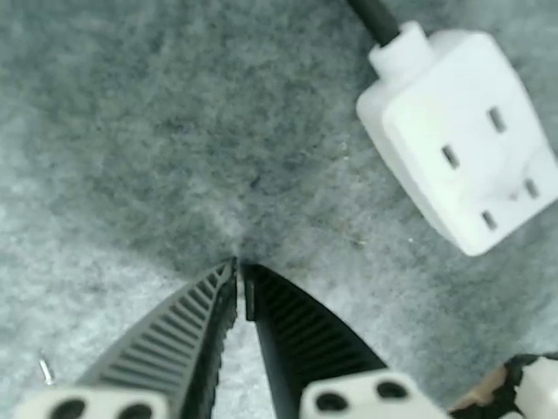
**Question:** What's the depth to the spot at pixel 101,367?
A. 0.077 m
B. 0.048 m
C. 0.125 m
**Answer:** A

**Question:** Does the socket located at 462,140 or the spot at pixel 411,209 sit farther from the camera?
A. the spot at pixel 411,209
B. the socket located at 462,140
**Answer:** A

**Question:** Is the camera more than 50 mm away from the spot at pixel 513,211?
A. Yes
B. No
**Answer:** A

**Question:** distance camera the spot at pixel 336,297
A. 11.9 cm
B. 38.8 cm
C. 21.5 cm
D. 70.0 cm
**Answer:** A

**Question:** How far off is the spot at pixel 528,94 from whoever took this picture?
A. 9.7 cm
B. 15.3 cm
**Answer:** A

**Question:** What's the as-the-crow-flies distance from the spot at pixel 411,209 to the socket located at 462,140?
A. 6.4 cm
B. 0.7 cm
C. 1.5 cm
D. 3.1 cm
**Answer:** D

